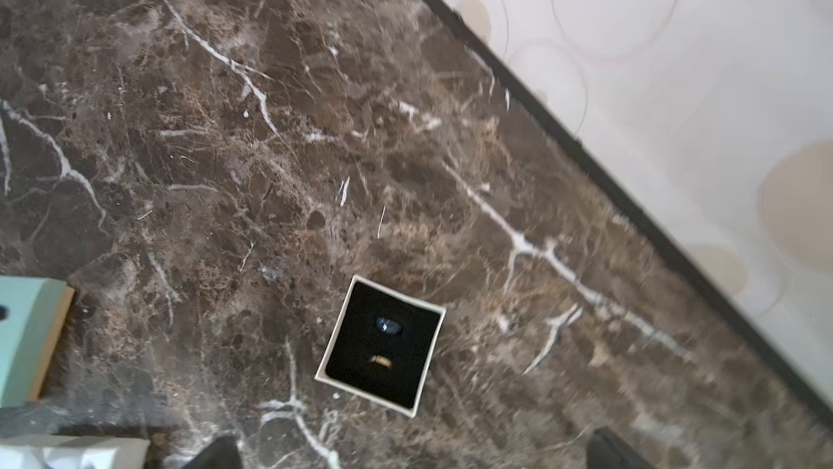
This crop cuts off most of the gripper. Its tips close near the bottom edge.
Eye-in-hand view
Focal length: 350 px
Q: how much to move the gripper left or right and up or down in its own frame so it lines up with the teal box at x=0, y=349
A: 27.4 cm left and 7.1 cm down
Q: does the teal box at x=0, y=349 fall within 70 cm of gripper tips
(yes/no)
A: Yes
